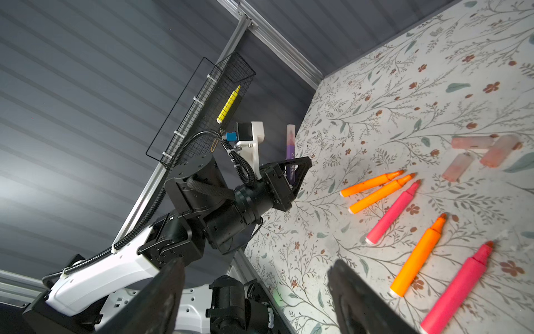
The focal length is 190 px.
Operator: Which side of the pale pink pen cap at (464, 159) is the inner side, facing the purple pen at (292, 172), in the image, right or left?
Robot: left
Operator: If the gripper closed right now aiming at the purple pen at (292, 172), on which side of the gripper, from the camera's view, would the purple pen at (292, 172) be left behind, right or left?
Robot: right
Operator: With x growing to the right, is centre_x minus the pale pink pen cap at (464, 159)'s x less than zero?
Robot: yes
